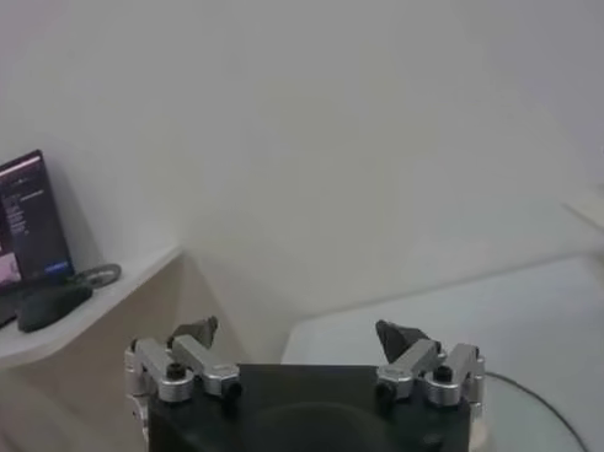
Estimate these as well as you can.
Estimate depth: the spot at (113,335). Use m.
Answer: I'd estimate 0.817 meters.
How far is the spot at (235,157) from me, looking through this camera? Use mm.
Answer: 693 millimeters or so.
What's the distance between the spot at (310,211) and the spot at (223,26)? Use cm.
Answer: About 33.1 centimeters, straight-line.
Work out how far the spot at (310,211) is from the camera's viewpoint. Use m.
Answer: I'd estimate 0.691 meters.
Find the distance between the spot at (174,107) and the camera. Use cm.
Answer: Its depth is about 69.2 centimeters.
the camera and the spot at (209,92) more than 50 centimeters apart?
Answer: Yes
